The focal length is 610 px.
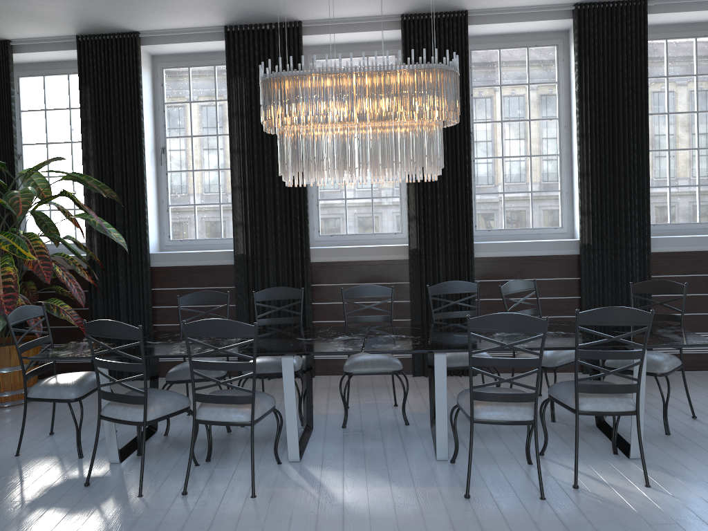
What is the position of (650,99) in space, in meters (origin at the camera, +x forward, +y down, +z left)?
(5.81, -1.34, -2.81)

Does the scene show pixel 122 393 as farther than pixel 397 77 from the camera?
Yes

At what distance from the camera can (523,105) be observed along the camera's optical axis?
5911 millimetres

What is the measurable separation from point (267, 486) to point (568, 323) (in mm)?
2253

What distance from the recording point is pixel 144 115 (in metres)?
5.97

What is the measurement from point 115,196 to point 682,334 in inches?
182

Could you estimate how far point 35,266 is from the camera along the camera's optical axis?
4746 mm

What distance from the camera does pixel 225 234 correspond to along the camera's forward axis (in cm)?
620

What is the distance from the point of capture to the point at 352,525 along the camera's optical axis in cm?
289

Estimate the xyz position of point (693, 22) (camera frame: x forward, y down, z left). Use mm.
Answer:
(5723, -2041, -3168)

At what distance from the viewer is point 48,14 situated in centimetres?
525

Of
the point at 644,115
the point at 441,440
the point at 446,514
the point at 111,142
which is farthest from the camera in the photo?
the point at 111,142

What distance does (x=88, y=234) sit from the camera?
5.88m

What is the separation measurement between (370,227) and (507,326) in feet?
10.2

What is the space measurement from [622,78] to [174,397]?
4.54m

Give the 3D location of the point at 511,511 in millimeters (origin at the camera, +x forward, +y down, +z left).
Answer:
(2985, 1317, -770)

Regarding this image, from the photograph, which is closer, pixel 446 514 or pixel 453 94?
pixel 446 514

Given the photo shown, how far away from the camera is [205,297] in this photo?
470 cm

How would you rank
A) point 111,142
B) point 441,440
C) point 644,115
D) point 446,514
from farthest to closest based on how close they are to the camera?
point 111,142
point 644,115
point 441,440
point 446,514

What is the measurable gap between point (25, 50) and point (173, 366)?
11.1ft

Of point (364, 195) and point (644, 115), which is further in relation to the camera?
point (364, 195)

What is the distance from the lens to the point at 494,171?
5955 millimetres

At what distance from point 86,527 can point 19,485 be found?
821mm
